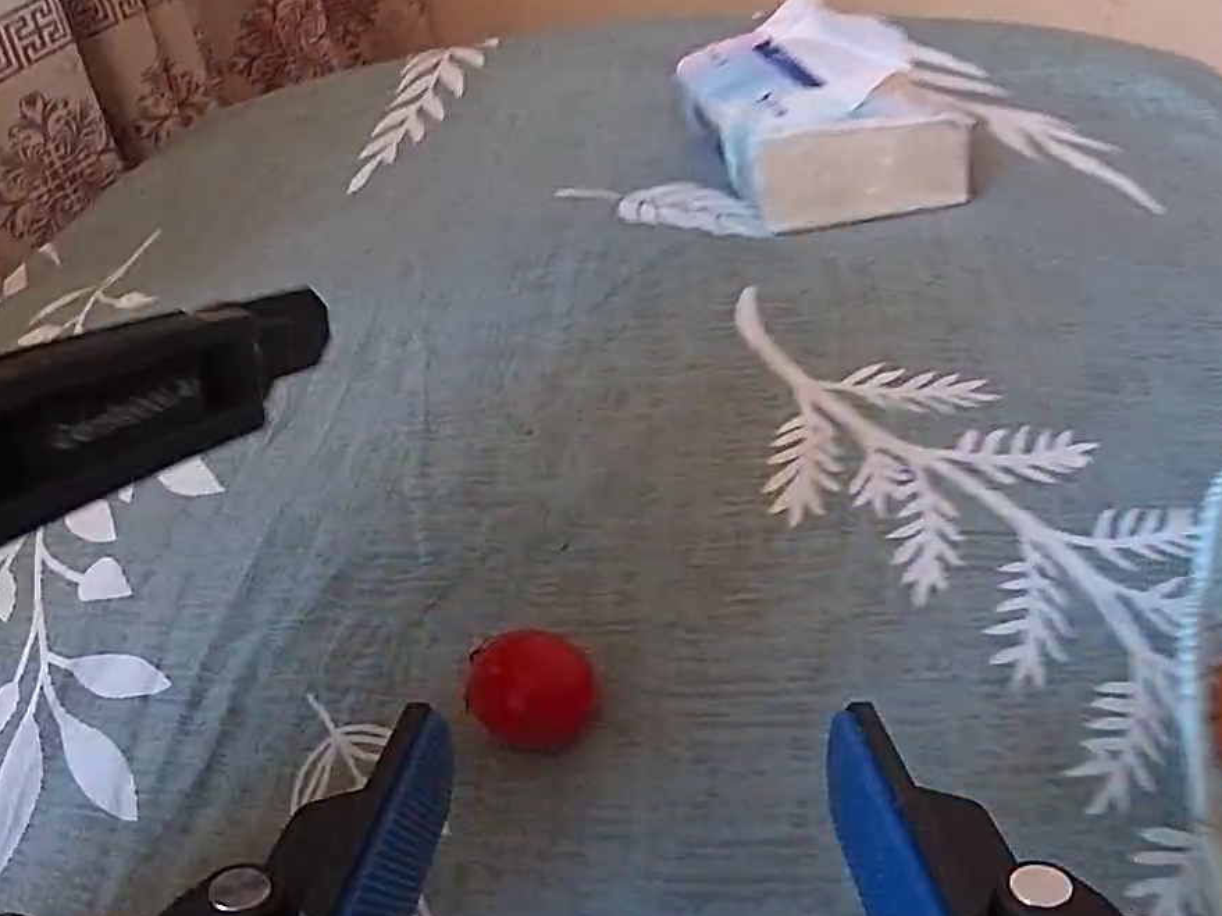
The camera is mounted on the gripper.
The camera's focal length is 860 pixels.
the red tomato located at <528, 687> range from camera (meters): 0.178
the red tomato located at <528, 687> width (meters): 0.029
